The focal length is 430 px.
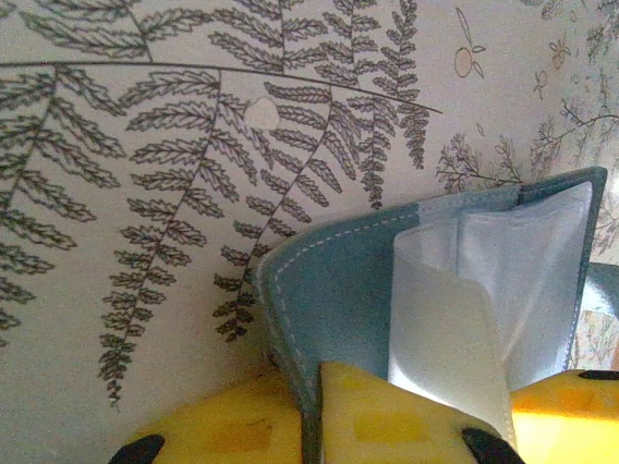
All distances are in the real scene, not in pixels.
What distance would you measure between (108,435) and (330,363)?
4.4 centimetres

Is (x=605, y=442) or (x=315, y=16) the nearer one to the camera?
(x=315, y=16)

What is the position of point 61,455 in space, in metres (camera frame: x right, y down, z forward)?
(-0.038, 0.034, 0.064)

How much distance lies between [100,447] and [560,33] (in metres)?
0.18

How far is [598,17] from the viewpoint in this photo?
171 mm

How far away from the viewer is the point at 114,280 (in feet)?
0.21

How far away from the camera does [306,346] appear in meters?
0.08

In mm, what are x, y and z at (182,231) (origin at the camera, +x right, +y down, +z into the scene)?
(-21, 0, 71)

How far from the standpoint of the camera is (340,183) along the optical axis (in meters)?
0.09

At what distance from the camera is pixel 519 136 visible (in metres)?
0.14

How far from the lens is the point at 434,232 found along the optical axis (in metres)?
0.11

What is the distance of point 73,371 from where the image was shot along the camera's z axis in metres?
0.06

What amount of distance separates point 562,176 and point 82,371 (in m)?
0.16

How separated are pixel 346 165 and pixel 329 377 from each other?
0.04 m

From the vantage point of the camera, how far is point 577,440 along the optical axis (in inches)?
4.34

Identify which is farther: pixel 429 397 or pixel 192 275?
pixel 429 397

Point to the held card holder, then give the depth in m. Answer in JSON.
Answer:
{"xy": [354, 284], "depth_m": 0.095}
